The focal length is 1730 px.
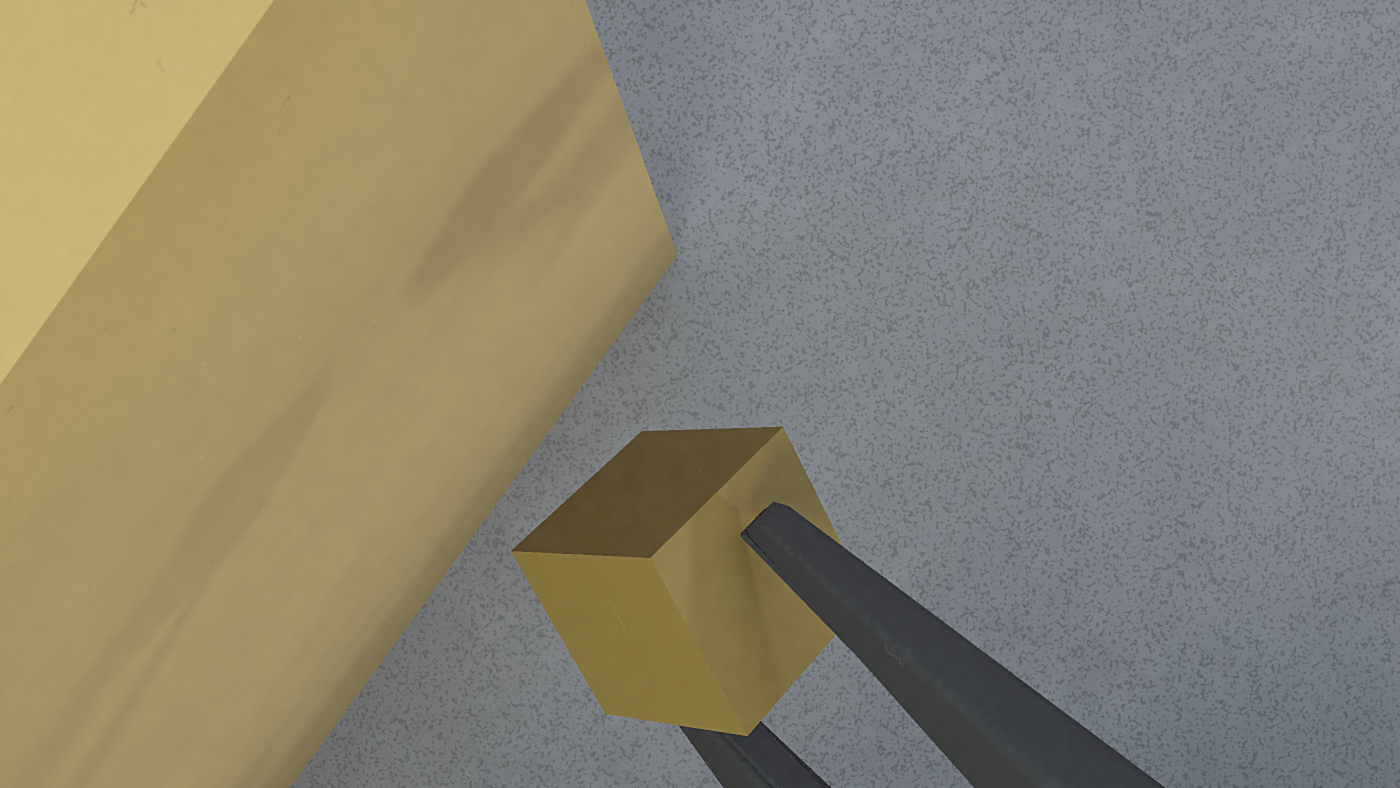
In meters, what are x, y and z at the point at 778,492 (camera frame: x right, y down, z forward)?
(0.011, 0.014, 0.238)

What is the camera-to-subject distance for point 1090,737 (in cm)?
21.9

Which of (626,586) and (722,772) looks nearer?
(626,586)

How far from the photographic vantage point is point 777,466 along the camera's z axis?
23.8 centimetres

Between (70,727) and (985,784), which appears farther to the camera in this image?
(70,727)

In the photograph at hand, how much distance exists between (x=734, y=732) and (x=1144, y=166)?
1056 mm

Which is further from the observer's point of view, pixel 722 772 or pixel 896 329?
pixel 896 329

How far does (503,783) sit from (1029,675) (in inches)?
15.13

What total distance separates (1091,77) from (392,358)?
38.98 inches

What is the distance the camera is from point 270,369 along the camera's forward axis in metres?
0.22

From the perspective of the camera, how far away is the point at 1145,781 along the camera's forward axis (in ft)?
0.71

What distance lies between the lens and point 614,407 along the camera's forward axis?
4.037ft

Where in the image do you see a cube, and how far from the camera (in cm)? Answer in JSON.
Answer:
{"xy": [680, 578], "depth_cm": 22.5}

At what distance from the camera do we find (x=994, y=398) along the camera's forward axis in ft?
4.04

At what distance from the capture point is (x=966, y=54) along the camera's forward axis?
122.0cm

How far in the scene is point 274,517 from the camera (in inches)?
12.22

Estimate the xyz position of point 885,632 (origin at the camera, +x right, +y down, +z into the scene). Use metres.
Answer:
(0.024, 0.030, 0.220)

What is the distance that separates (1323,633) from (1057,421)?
0.801 feet
